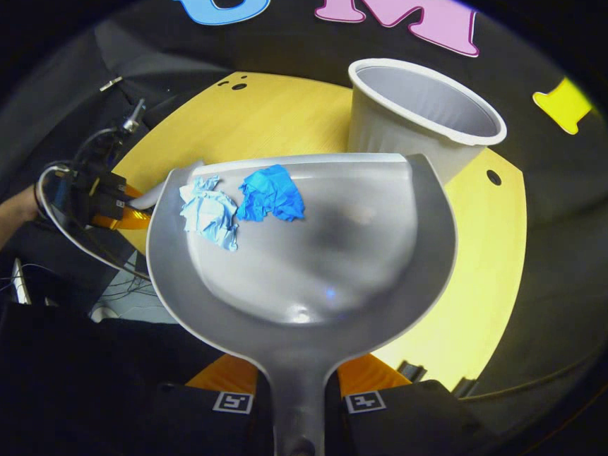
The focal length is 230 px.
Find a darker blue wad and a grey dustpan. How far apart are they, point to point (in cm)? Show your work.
Darker blue wad: pixel (271, 194), depth ≈ 16.6 cm
Grey dustpan: pixel (320, 261), depth ≈ 15.5 cm
Difference in the image plane ≈ 6.6 cm
Depth difference = 16.6 - 15.5 = 1.1 cm
Straight-line distance = √(difference in the image plane² + depth difference²) = √(6.6² + 1.1²) = 6.7 cm
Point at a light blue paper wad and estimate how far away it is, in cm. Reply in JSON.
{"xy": [209, 215], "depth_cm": 16.4}
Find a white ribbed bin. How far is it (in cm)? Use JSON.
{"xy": [419, 120], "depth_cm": 12.9}
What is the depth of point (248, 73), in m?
0.400
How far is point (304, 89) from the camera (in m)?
0.361
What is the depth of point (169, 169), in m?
0.333
